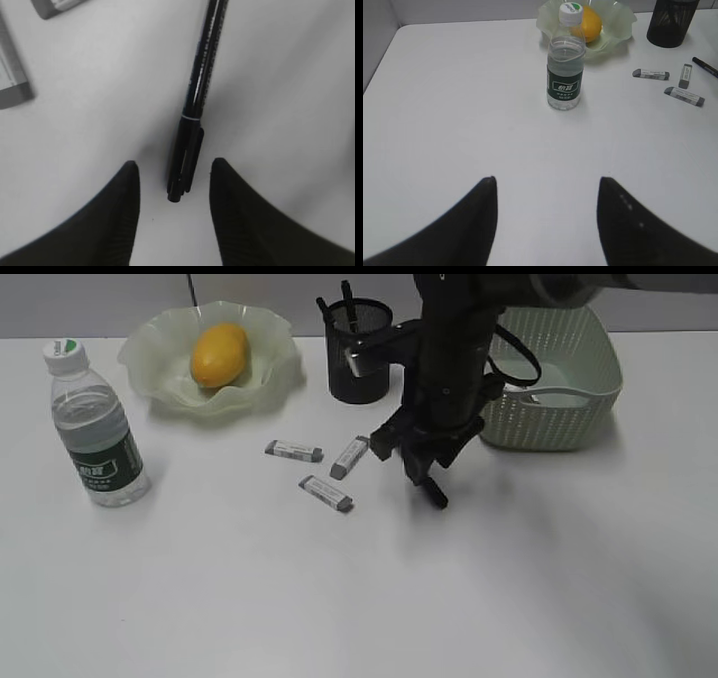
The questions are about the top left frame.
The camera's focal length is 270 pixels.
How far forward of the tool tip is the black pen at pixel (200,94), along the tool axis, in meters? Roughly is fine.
0.02 m.
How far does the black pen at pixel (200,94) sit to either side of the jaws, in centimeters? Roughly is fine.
1 cm right.
